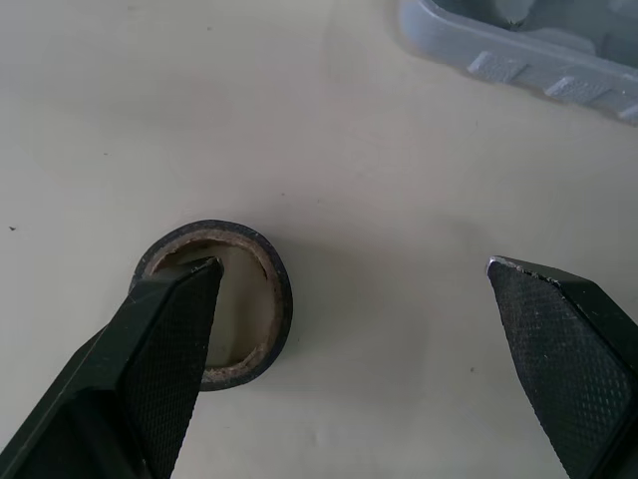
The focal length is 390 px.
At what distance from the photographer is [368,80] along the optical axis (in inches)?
4.79

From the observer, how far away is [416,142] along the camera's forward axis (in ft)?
0.40

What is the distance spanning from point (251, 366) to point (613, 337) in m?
0.07

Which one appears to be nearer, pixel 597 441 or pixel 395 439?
pixel 597 441

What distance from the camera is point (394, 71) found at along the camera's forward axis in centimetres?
12.3

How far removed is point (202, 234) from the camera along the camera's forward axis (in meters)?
0.10

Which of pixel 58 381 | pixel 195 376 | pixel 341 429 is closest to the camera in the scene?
pixel 58 381

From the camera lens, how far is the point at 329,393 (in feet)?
0.35

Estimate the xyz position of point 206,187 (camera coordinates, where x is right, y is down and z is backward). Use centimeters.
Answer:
(-3.2, -1.5, -11.2)

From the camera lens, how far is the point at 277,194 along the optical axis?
0.11 m

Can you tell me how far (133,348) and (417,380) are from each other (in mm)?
78

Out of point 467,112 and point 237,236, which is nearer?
point 237,236

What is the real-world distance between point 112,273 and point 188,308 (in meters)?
0.04

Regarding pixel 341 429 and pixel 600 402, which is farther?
pixel 341 429

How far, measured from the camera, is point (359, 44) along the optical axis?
122mm

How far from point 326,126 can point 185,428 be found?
0.09m

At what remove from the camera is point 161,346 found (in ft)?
0.22

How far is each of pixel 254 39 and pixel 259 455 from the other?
0.12 metres

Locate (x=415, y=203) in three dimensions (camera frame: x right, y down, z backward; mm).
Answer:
(29, -11, -119)

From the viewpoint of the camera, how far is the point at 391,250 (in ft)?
0.38

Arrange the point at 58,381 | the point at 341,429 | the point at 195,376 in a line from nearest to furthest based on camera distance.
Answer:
the point at 58,381 < the point at 195,376 < the point at 341,429

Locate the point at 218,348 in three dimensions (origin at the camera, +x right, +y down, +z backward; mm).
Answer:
(-27, 29, -103)

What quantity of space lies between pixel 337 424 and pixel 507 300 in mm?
56
